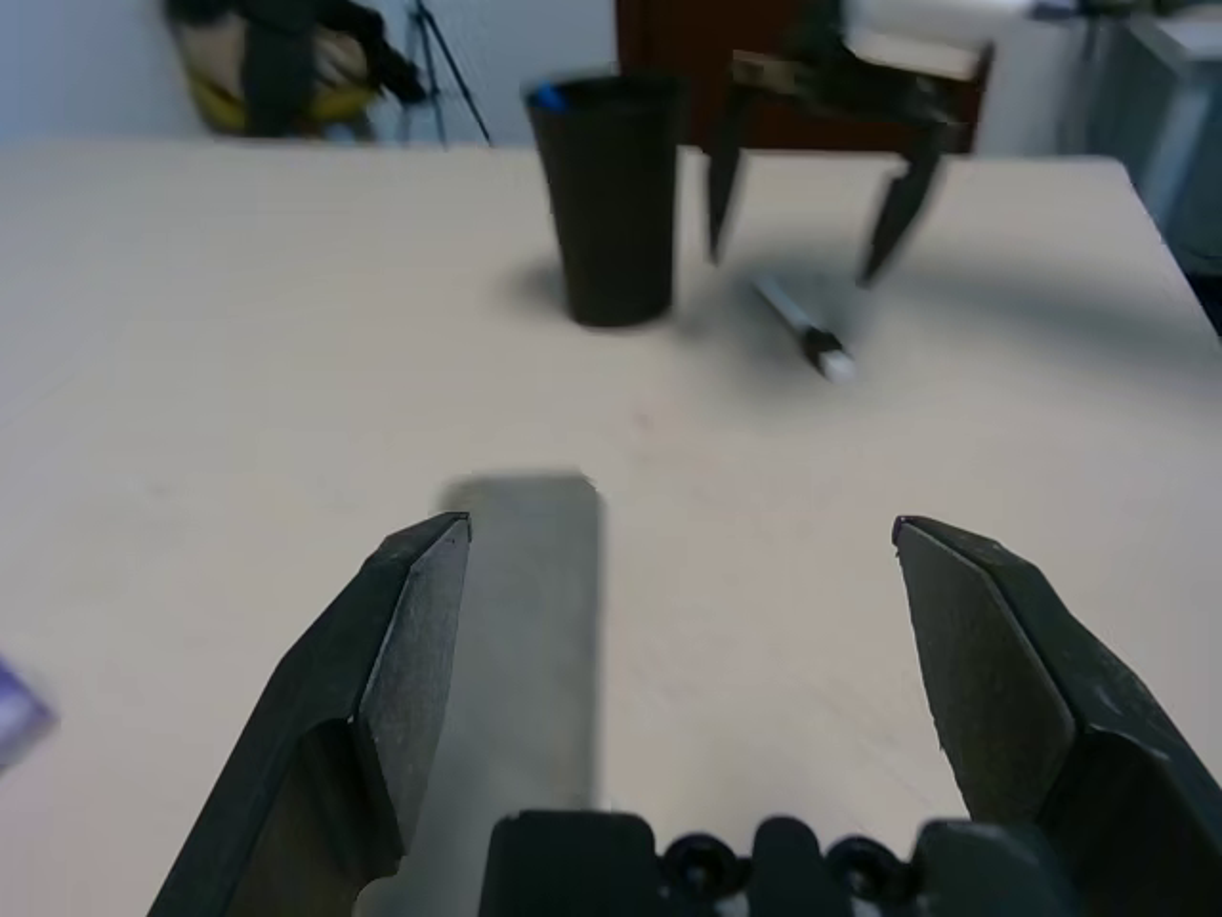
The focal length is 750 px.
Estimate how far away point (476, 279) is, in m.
0.474
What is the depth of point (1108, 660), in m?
0.079
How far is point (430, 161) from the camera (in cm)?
70.9
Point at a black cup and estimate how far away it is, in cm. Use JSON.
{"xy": [608, 132], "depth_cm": 32.9}
